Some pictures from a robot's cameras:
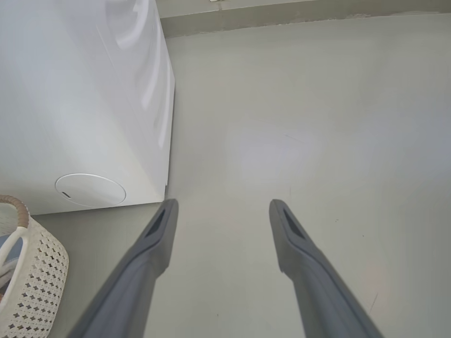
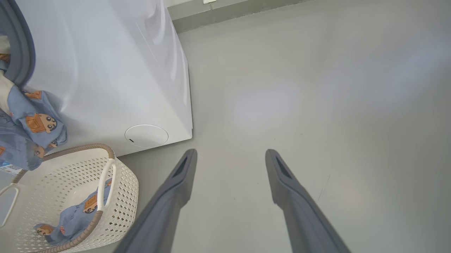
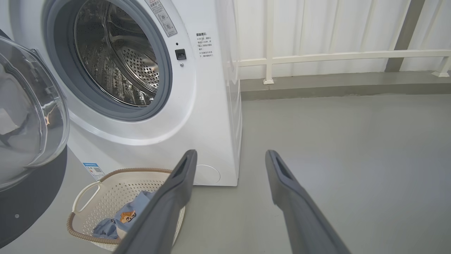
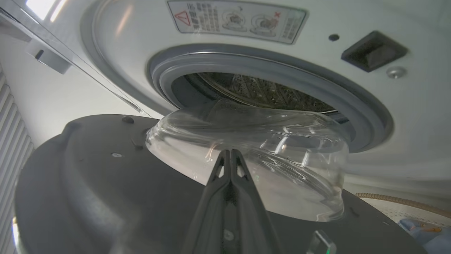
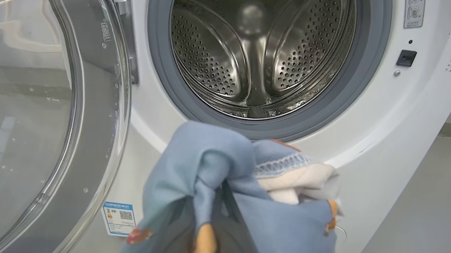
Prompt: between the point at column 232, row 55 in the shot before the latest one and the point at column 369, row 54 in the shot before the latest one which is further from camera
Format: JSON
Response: {"result": "point at column 232, row 55 in the shot before the latest one"}

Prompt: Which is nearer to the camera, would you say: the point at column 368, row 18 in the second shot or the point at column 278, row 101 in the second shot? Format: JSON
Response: {"result": "point at column 278, row 101 in the second shot"}

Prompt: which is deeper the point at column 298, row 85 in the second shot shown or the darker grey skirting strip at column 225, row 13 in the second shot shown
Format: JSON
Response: {"result": "darker grey skirting strip at column 225, row 13 in the second shot shown"}

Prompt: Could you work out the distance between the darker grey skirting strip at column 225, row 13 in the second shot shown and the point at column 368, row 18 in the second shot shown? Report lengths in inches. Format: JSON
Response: {"result_in": 24.9}

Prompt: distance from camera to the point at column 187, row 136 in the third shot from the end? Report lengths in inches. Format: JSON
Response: {"result_in": 18.9}

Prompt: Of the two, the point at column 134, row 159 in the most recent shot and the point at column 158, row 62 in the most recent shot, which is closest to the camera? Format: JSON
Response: {"result": "point at column 158, row 62 in the most recent shot"}

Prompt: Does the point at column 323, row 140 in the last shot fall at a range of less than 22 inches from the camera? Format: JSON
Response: {"result": true}

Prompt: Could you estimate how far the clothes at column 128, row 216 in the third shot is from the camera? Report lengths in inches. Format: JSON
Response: {"result_in": 16.9}

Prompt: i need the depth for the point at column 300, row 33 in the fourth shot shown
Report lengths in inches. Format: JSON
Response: {"result_in": 4.2}

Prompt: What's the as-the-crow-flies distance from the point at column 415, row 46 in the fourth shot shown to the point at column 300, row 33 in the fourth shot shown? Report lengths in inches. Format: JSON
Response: {"result_in": 2.4}

